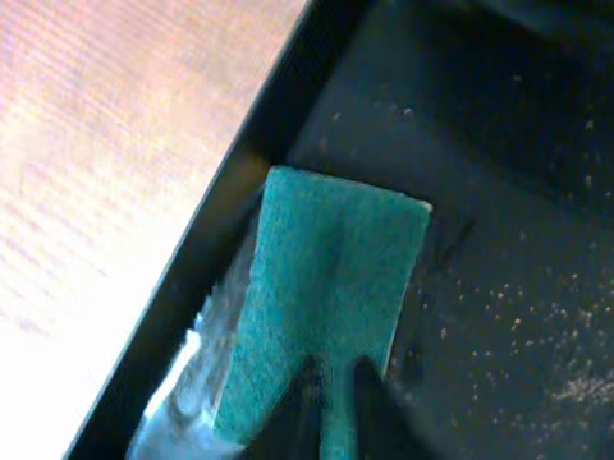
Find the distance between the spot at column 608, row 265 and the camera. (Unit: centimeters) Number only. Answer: 14.8
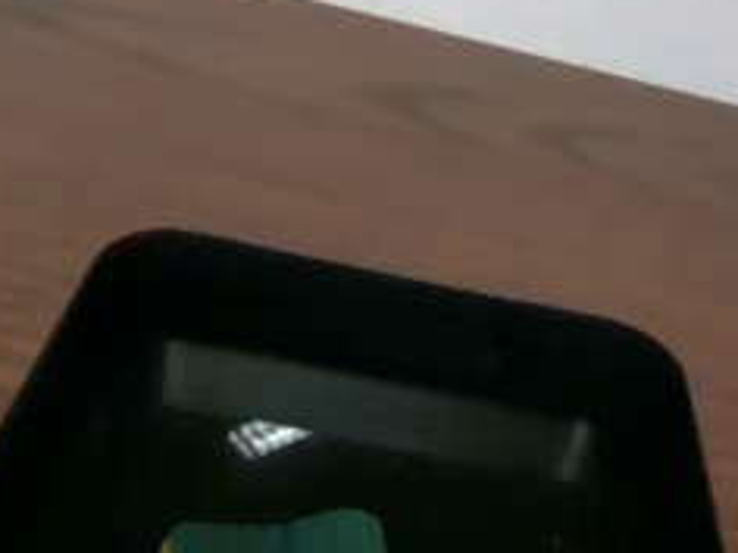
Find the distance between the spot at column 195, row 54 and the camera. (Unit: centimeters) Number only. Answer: 50.7
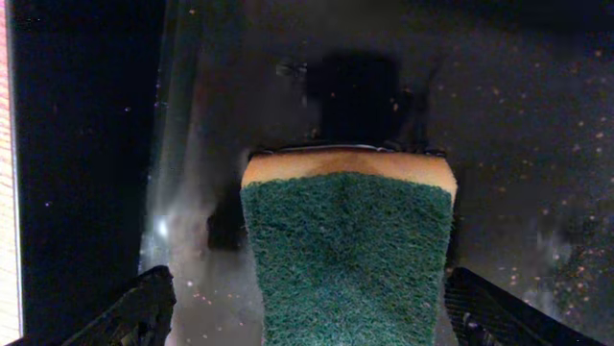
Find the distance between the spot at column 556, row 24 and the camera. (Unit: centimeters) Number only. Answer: 8.4
